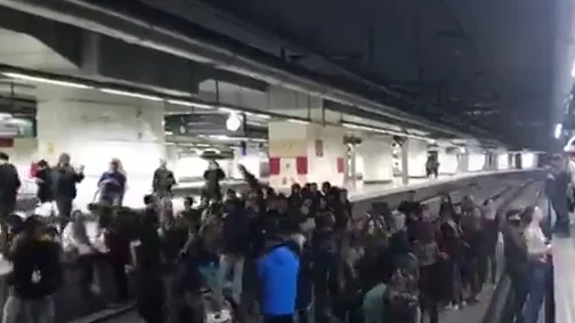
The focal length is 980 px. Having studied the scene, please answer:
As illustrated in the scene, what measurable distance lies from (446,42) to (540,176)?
44.9 metres

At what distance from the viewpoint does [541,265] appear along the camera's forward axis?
12.5m

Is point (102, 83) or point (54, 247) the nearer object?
point (54, 247)

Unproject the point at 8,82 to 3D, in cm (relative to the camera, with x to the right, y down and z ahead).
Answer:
(-587, -165, 2104)

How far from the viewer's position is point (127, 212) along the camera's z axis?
16.0 metres

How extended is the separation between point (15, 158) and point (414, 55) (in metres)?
12.3

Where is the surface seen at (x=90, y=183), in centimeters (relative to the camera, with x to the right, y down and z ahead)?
(-419, 47, 2115)

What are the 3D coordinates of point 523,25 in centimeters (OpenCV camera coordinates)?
(403, -232, 1670)

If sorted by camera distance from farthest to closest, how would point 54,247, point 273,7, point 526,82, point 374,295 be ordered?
point 526,82 > point 273,7 > point 54,247 > point 374,295

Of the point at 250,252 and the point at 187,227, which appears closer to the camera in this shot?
the point at 187,227

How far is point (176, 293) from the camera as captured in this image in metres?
7.50

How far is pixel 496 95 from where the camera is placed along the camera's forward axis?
35141 millimetres

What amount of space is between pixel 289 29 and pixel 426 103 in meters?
12.9

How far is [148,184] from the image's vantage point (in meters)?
22.8

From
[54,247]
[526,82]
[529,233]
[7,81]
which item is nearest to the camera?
[54,247]

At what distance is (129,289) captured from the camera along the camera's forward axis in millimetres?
18851

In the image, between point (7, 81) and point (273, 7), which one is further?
point (7, 81)

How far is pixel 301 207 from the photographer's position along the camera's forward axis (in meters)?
13.8

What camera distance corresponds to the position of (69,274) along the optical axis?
16.8 meters

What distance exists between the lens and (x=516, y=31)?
17.6 m

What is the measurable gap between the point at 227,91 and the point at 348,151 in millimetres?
19839

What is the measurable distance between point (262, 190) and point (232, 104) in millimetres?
13013

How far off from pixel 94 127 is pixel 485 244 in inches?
346
